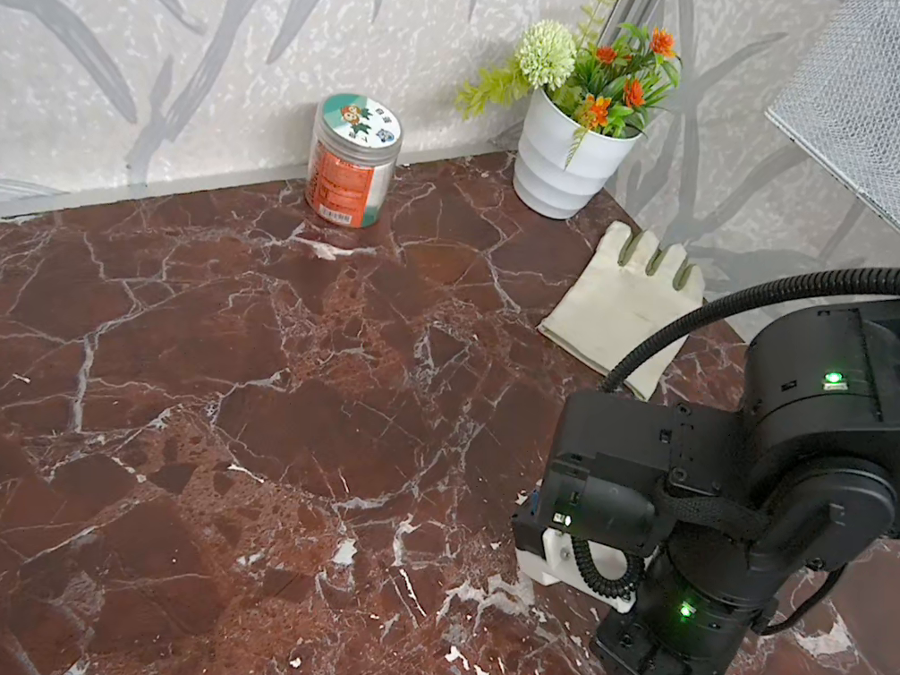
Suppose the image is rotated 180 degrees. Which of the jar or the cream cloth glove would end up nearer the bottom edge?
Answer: The jar
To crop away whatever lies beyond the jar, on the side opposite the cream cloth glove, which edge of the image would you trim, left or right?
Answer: Left
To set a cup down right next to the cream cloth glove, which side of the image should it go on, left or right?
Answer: Right
